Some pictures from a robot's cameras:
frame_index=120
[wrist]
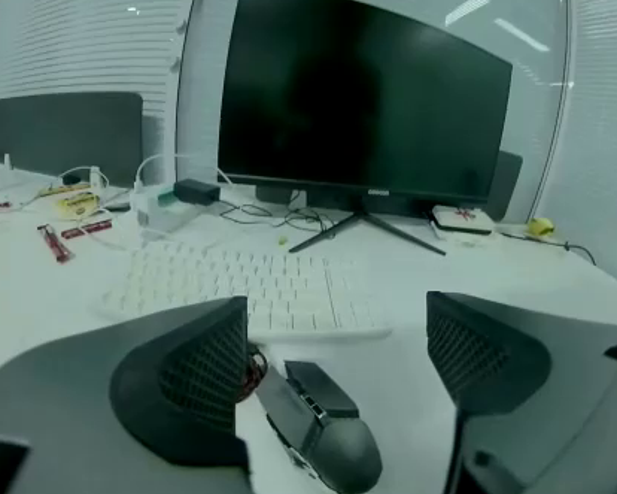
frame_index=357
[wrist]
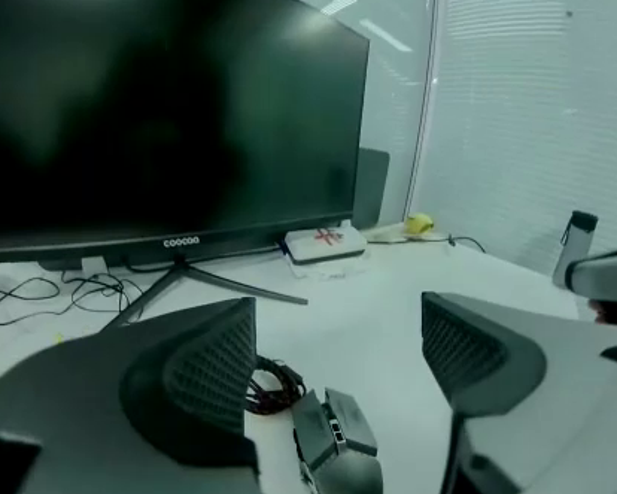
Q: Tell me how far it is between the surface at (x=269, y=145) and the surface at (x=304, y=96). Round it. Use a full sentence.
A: The surface at (x=304, y=96) lies at a distance from the surface at (x=269, y=145) of about 0.10 m.
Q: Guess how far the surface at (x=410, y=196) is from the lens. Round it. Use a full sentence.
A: Along the camera's viewing axis, the surface at (x=410, y=196) is 0.80 m out.
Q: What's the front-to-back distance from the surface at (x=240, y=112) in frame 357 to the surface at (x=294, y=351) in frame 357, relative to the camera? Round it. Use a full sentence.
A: The depth of the surface at (x=294, y=351) in frame 357 exceeds that of the surface at (x=240, y=112) in frame 357 by 0.04 m.
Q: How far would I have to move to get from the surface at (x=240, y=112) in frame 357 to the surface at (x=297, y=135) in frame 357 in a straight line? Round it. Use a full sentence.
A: A string stretched from the surface at (x=240, y=112) in frame 357 to the surface at (x=297, y=135) in frame 357 would measure 0.09 m.
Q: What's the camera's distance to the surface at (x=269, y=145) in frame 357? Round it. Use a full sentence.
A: The distance from the camera to the surface at (x=269, y=145) in frame 357 is 0.29 m.
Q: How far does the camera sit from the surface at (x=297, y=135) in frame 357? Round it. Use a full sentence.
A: The estimated depth of the surface at (x=297, y=135) in frame 357 from the camera is 0.31 m.
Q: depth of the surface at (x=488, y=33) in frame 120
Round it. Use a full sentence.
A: The distance from the camera to the surface at (x=488, y=33) in frame 120 is 0.33 m.
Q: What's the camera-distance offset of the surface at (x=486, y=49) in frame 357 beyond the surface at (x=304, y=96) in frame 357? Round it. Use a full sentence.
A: Along the optical axis, the surface at (x=486, y=49) in frame 357 is offset behind the surface at (x=304, y=96) in frame 357 by 0.12 m.
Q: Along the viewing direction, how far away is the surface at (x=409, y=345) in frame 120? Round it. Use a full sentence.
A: The surface at (x=409, y=345) in frame 120 sits 0.26 m from the camera.
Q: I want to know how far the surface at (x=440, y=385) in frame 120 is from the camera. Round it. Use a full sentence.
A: The camera sees the surface at (x=440, y=385) in frame 120 at a depth of 0.22 m.
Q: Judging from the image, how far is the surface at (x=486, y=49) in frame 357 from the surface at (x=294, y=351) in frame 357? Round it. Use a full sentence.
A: The segment joining the surface at (x=486, y=49) in frame 357 and the surface at (x=294, y=351) in frame 357 has a length of 0.98 m.
